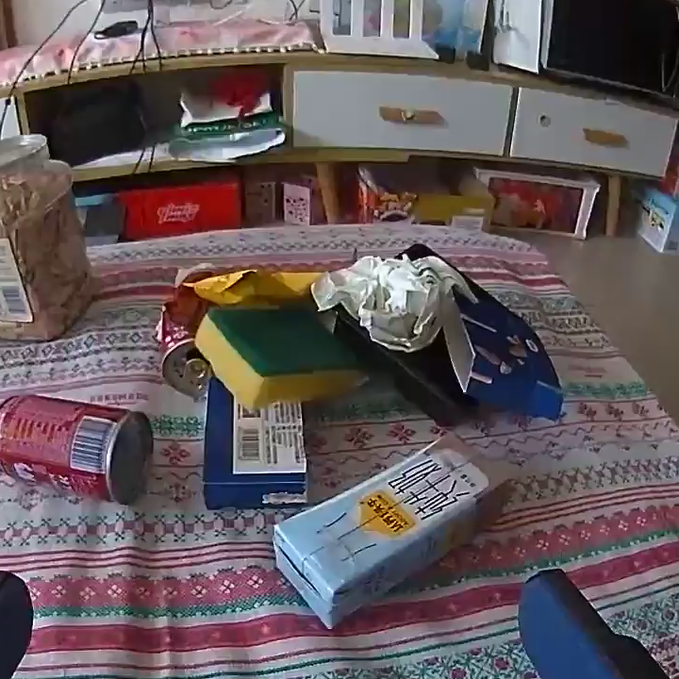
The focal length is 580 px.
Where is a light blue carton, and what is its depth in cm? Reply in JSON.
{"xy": [379, 538], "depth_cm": 27.4}
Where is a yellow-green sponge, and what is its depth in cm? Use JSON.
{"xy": [280, 354], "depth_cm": 34.9}
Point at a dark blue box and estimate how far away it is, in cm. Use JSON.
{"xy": [256, 443], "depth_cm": 34.3}
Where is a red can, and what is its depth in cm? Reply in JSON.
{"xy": [68, 448], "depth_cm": 30.5}
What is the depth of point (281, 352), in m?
0.35
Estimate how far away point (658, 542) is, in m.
0.31
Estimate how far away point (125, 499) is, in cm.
32.2
